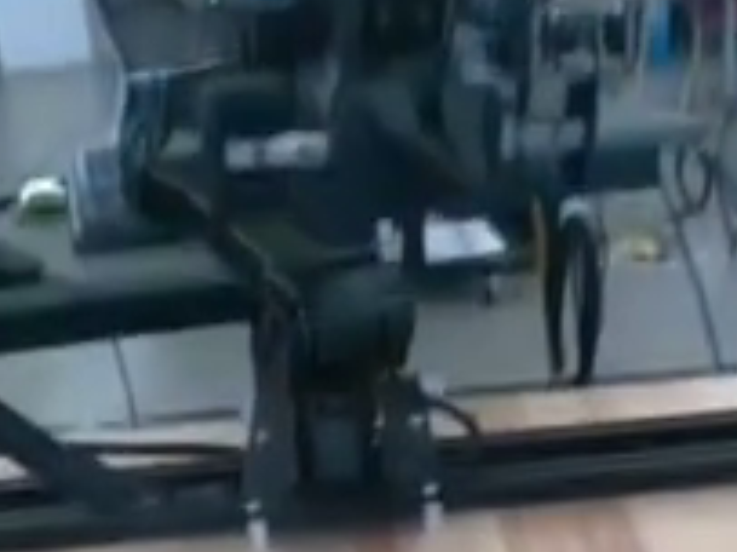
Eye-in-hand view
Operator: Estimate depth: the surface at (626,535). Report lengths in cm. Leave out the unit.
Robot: 67.4
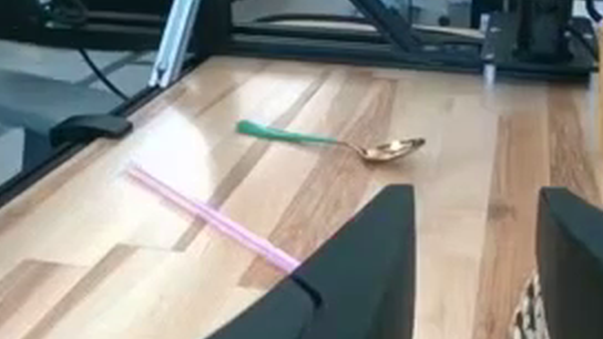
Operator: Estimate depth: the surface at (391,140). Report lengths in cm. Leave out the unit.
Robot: 58.4
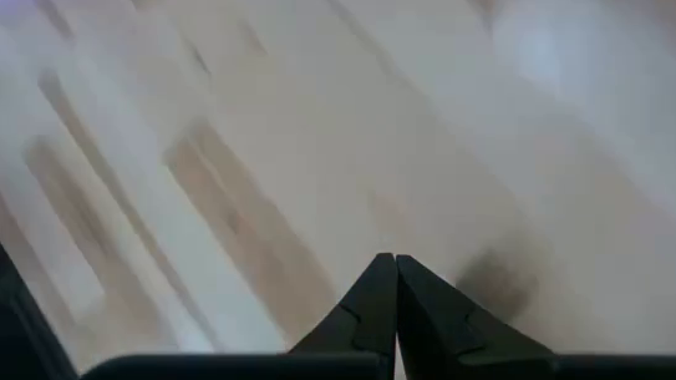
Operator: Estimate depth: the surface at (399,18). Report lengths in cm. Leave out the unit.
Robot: 19.7
